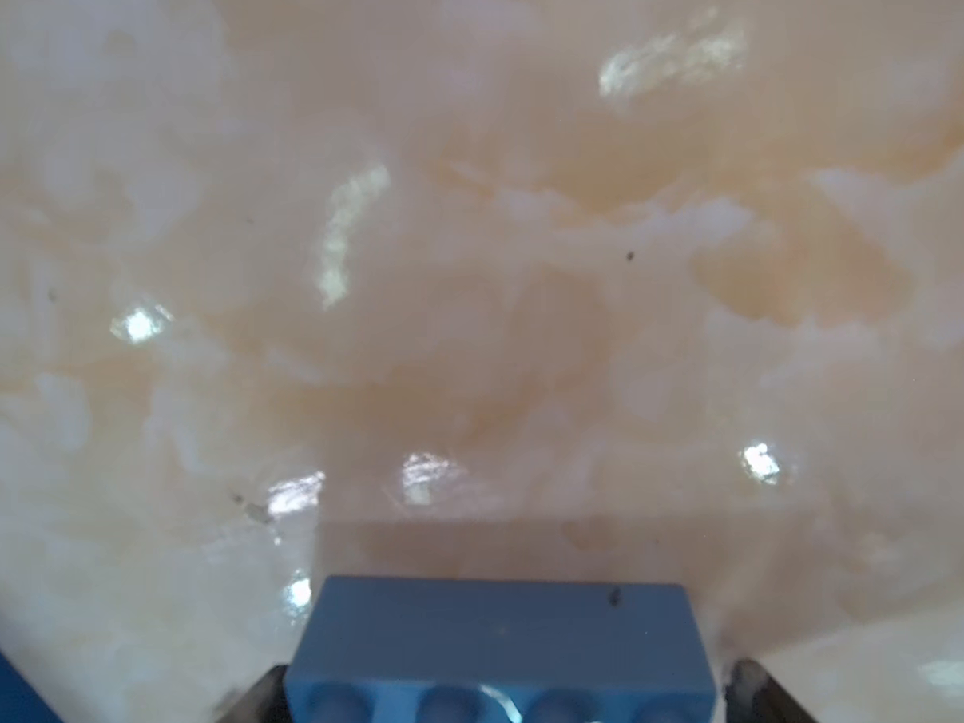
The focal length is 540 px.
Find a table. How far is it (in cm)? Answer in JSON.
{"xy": [485, 260], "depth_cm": 7.2}
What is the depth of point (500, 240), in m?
0.071
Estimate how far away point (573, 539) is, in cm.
9.1
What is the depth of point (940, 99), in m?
0.063
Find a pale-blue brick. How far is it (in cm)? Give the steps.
Pixel: (497, 634)
Edge pixels: (289, 701), (711, 718)
Size in the image = sqrt((711 - 289)**2 + (718 - 701)**2) = 422 px
Real size ~ 6.1 cm
Distance = focal length * real size / size in the image = 540 * 6.1 / 422 = 7.8 cm
